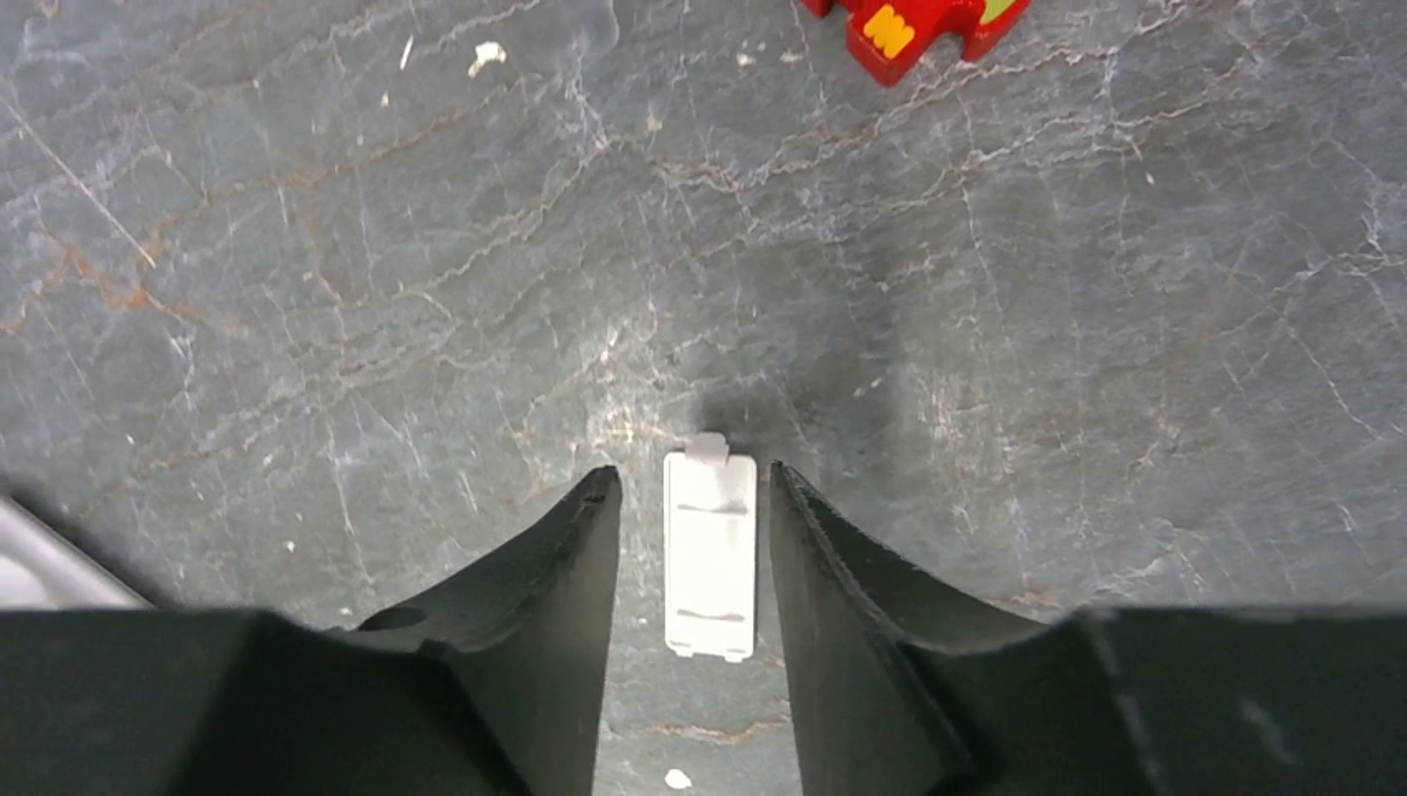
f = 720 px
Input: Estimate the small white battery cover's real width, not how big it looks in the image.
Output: 2.4 cm
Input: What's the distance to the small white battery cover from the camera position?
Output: 18.5 cm
